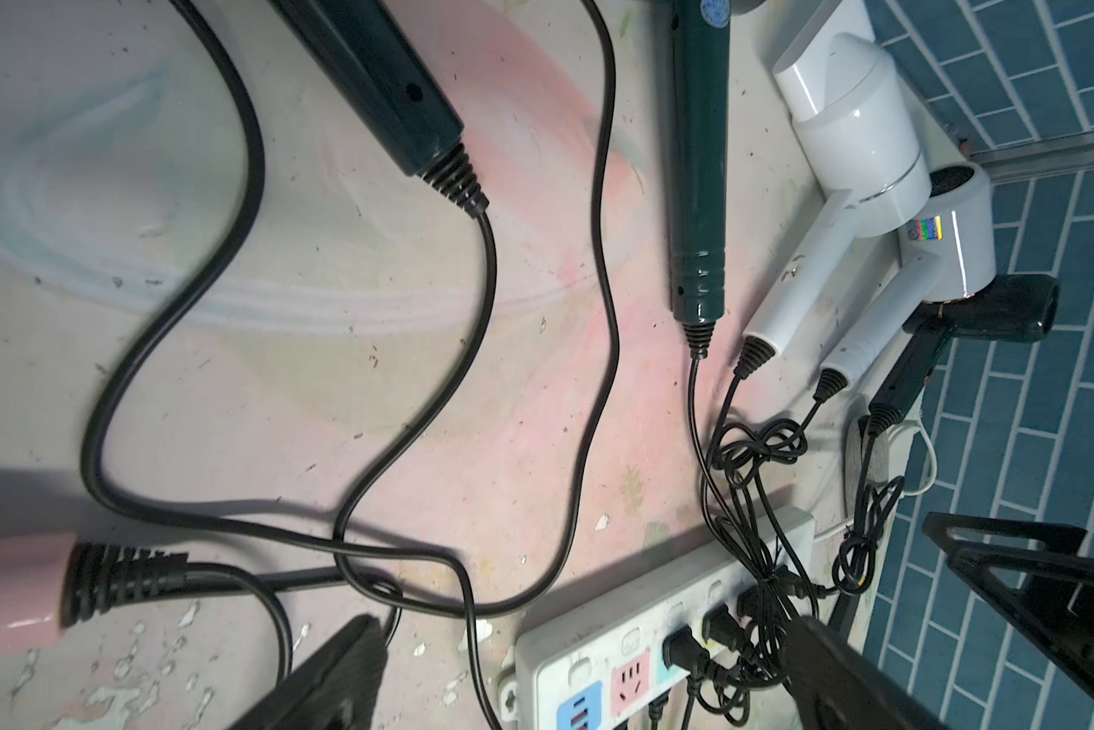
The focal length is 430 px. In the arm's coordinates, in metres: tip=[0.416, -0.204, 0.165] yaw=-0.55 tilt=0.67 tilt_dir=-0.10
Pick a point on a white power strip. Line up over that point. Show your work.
White power strip: at (591, 668)
Going straight down, the gripper lands at: (418, 437)
Error right in the picture ≈ 0.083 m
Error up in the picture ≈ -0.147 m
Picture right, in the arm's axes = (cos(yaw), sin(yaw)) = (cos(-0.55), sin(-0.55)) = (0.853, -0.523)
Picture up, in the arm's axes = (-sin(yaw), cos(yaw)) = (0.523, 0.853)
Move = error right × picture right + error up × picture up = 0.083 × (0.853, -0.523) + (-0.147) × (0.523, 0.853) = (-0.006, -0.169) m
Goal = tip + move = (0.416, -0.204) + (-0.006, -0.169) = (0.410, -0.373) m
Length of the move = √((-0.006)² + (-0.169)²) = 0.169 m
Already lined up (within 0.02 m)? 0.169 ≥ 0.02, so no
